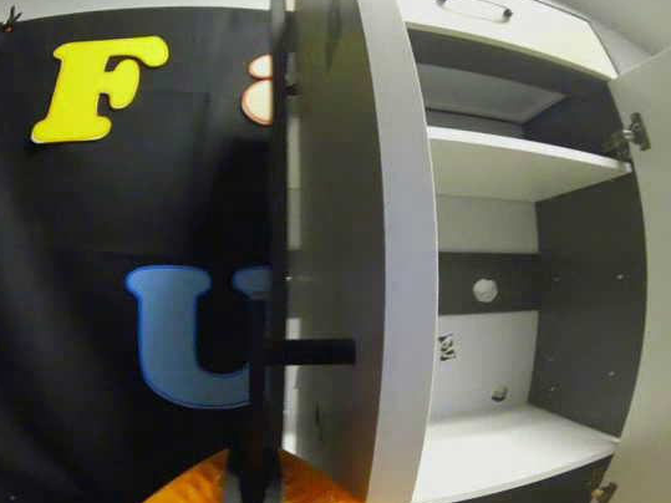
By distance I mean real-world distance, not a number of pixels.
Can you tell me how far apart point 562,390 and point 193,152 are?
0.415 metres

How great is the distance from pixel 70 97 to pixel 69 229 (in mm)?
166

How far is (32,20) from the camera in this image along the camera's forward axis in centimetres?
31.5

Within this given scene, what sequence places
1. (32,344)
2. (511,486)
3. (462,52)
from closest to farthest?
(511,486) < (462,52) < (32,344)

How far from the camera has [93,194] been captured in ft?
1.046

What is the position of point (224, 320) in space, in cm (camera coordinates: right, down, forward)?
(-9.7, 7.0, 33.9)

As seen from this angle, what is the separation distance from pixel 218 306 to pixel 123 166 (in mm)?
177

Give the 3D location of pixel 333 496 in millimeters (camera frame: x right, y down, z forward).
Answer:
(3, 76, 92)

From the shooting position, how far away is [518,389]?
0.332 meters

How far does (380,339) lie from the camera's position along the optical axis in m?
0.088

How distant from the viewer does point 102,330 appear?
1.013ft

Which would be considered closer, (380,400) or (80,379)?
(380,400)

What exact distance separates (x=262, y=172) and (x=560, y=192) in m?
0.272

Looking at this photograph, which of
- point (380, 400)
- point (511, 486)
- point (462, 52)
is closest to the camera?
point (380, 400)

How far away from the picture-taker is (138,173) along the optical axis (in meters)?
0.333

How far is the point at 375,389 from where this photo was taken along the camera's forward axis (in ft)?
0.292

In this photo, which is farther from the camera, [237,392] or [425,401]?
[237,392]

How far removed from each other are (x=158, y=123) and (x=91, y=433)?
1.167 ft

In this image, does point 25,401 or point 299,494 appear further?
point 25,401

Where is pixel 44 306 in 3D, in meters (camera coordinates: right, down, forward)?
(-0.266, 0.058, 0.293)

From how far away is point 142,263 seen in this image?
32.5 centimetres

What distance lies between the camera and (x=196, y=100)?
357 millimetres

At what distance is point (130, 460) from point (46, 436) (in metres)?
0.091
